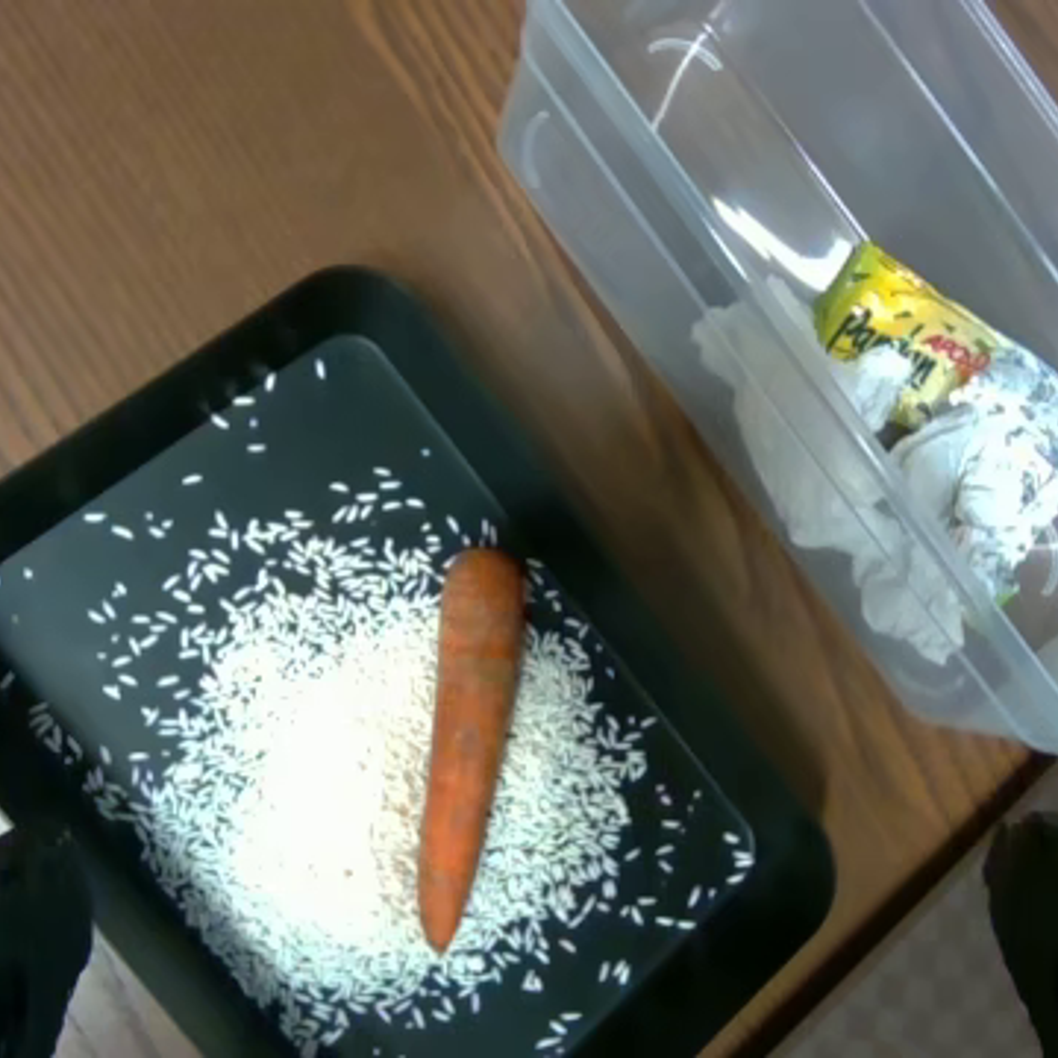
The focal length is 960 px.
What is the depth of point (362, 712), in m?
0.324
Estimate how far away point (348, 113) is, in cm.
35.0
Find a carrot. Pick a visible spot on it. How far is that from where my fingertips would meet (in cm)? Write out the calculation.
Where the fingertips would meet: pixel (523, 869), depth ≈ 9.5 cm
Carrot: pixel (483, 592), depth ≈ 31.4 cm
Forward = object depth - fingertip depth = 31.4 - 9.5 = 21.9 cm
Right of the fingertips ≈ -1.5 cm
Down from the fingertips ≈ -1.4 cm
Distance = √(forward² + right² + down²) = √(21.9² + (-1.5)² + (-1.4)²) = 22.0 cm
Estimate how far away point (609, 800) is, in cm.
34.1
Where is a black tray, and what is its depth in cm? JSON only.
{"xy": [412, 409], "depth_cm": 34.1}
